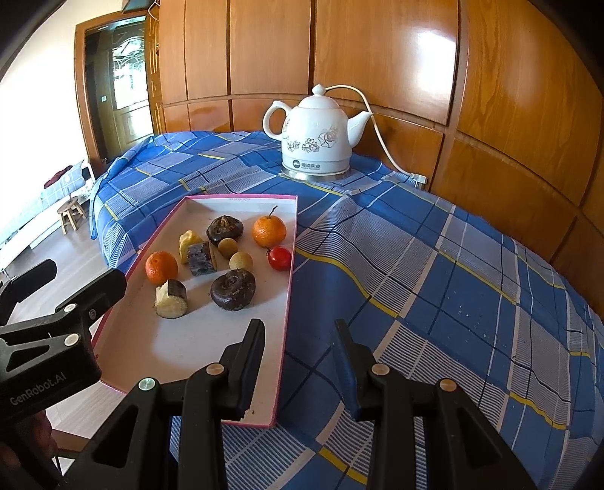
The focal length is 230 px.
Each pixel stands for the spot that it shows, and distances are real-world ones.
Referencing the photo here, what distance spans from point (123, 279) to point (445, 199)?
60.0 centimetres

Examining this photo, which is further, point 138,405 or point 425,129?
point 425,129

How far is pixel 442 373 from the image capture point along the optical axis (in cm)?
17.7

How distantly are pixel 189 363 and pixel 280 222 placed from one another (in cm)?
18.9

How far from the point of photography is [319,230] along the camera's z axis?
1.035 feet

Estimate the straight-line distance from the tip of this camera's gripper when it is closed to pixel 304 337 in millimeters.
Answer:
75

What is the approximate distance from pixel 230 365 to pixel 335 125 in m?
0.43

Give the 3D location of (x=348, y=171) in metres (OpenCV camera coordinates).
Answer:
(0.116, -0.209, 0.487)

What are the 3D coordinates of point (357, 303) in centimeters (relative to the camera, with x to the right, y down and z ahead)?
(6.2, 4.1, 23.2)

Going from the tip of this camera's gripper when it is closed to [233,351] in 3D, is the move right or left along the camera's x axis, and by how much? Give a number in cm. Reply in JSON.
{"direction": "left", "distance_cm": 2.8}

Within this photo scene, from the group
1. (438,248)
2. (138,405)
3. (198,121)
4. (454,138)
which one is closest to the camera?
(138,405)

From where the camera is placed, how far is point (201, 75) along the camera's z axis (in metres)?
0.70

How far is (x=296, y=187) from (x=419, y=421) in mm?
401

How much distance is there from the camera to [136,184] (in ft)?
1.56

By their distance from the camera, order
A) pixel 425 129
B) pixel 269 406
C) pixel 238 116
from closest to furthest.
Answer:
1. pixel 269 406
2. pixel 425 129
3. pixel 238 116

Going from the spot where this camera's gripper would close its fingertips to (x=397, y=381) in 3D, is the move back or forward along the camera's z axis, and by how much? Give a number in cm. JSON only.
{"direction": "back", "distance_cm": 5.9}

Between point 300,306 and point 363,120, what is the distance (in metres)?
0.38

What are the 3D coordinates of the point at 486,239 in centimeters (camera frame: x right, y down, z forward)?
(36.8, -4.7, 34.0)

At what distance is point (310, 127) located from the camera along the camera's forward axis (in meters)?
0.38

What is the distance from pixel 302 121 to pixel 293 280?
1.033ft

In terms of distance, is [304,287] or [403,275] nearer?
[304,287]

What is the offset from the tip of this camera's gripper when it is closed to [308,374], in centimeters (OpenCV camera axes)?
(0.8, 5.2, 4.1)

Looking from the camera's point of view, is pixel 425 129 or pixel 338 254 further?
pixel 425 129

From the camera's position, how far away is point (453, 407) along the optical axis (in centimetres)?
5.3

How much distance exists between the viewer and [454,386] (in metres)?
0.06

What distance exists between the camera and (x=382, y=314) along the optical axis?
22.8 cm

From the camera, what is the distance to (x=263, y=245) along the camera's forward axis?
0.28 m
